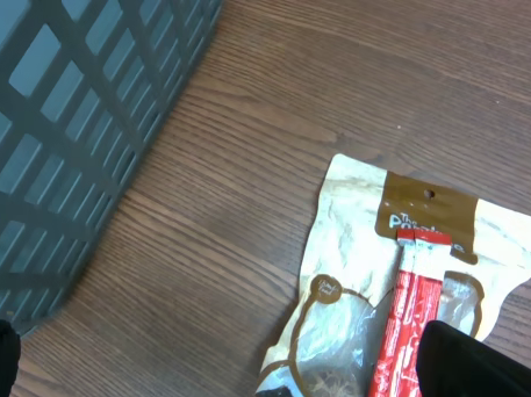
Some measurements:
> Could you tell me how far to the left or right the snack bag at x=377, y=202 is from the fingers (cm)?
From here, 12.8 centimetres right.
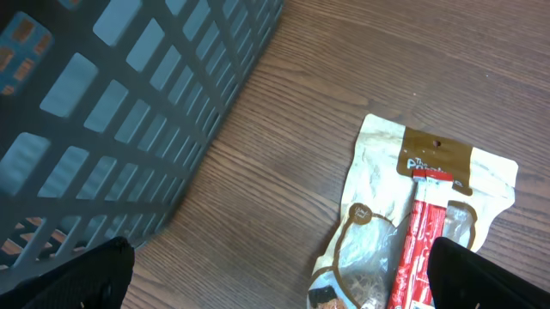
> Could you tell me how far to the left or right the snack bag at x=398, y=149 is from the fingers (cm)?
From here, 12.8 centimetres right.
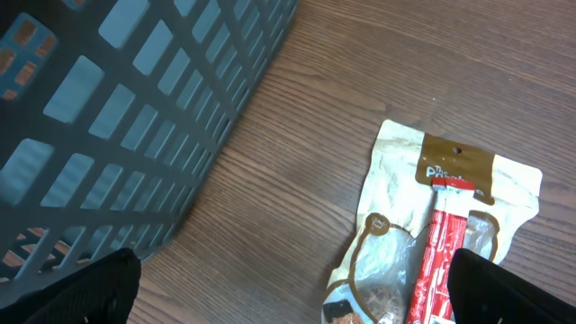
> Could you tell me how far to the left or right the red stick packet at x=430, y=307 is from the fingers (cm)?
From here, 11.5 centimetres right.
